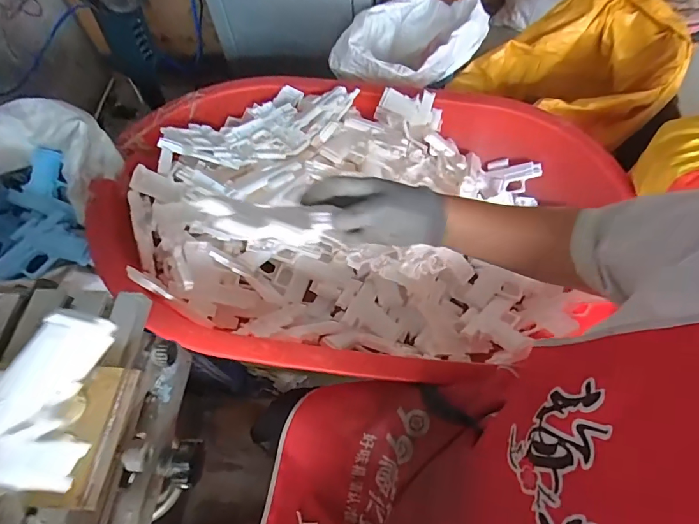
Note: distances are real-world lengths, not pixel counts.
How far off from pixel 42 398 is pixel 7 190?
24.78 inches

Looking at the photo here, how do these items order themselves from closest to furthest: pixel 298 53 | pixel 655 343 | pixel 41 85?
pixel 655 343 → pixel 298 53 → pixel 41 85

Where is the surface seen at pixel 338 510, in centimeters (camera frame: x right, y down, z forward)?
(-1.4, 34.8, 59.2)

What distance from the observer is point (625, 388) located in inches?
9.85

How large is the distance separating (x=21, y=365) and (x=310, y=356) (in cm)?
35.4

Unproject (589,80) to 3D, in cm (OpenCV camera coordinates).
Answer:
(60.5, -45.8, 102.4)

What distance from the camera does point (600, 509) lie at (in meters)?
0.222

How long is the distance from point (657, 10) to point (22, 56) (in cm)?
166.4

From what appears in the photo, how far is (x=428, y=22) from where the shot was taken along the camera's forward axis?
3.435 feet

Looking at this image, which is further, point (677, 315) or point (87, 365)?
point (87, 365)

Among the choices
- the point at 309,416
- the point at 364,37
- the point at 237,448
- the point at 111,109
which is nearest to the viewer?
the point at 309,416

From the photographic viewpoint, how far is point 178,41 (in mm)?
1561

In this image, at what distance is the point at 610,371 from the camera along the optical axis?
271mm

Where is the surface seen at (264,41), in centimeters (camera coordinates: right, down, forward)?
(-24.2, -64.1, 123.8)

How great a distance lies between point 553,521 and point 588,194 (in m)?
0.755

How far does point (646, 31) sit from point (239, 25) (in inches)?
40.62

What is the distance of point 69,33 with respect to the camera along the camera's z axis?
1.468m

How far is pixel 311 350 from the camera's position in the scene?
1.942ft

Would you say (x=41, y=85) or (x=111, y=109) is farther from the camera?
(x=111, y=109)

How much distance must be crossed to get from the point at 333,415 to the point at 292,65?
3.613 feet

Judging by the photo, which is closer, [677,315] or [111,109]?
[677,315]

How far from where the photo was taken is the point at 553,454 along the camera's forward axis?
0.894 ft

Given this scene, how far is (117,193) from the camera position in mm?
709
